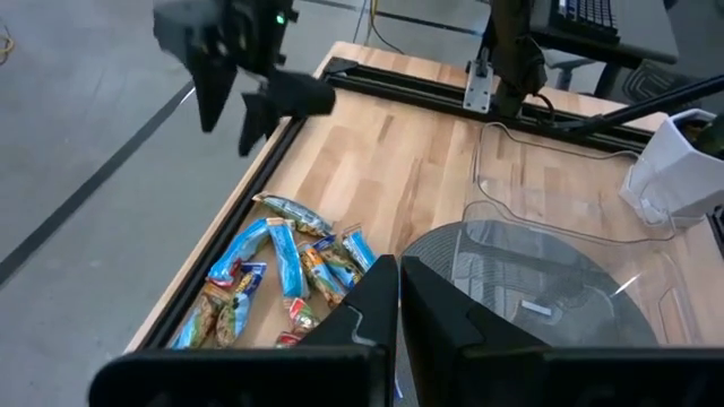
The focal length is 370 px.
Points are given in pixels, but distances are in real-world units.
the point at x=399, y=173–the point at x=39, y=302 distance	5 feet
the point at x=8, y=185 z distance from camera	5 feet
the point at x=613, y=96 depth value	5 feet
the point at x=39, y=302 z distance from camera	4 feet
